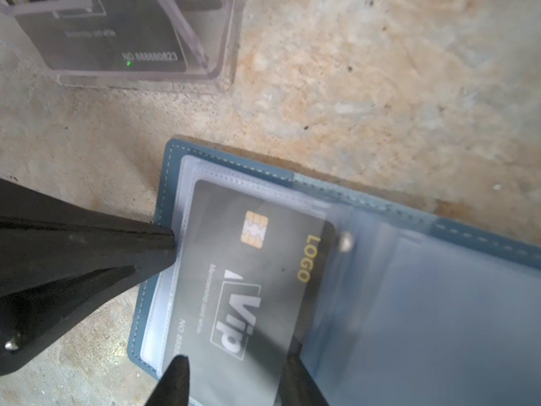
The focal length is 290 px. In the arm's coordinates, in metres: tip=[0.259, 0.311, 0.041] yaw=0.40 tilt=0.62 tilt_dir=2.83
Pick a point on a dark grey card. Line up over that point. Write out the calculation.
Dark grey card: pixel (255, 246)
Spot straight below the gripper: (247, 348)
Offset right in the picture ~ 0.003 m
Offset up in the picture ~ 0.037 m
Picture right, in the arm's axes = (cos(yaw), sin(yaw)) = (cos(0.40), sin(0.40)) = (0.921, 0.389)
Picture up, in the arm's axes = (-sin(yaw), cos(yaw)) = (-0.389, 0.921)
Move = offset right * picture right + offset up * picture up = 0.003 * (0.921, 0.389) + 0.037 * (-0.389, 0.921) = (-0.012, 0.035) m
Goal = tip + move = (0.259, 0.311) + (-0.012, 0.035) = (0.247, 0.346) m
Distance to move = sqrt((-0.012)**2 + 0.035**2) = 0.037 m
Lined up to begin with (within 0.02 m)? 0.037 >= 0.02, so no
